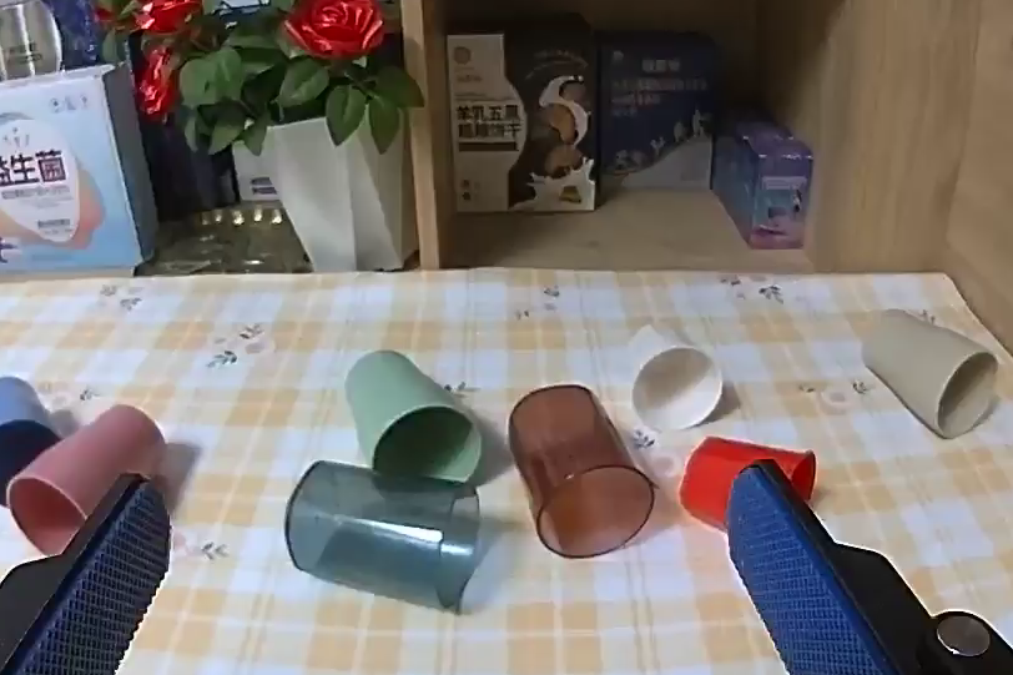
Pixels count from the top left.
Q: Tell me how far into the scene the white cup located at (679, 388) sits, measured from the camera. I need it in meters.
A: Roughly 0.528 m
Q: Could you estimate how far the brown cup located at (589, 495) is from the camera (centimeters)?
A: Roughly 40.7 cm
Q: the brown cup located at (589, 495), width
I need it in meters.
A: Roughly 0.059 m
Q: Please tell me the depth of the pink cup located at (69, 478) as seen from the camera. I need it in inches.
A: Roughly 15.8 in
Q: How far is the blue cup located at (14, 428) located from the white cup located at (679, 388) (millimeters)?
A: Roughly 465 mm
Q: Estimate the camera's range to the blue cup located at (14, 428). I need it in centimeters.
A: Roughly 46.1 cm
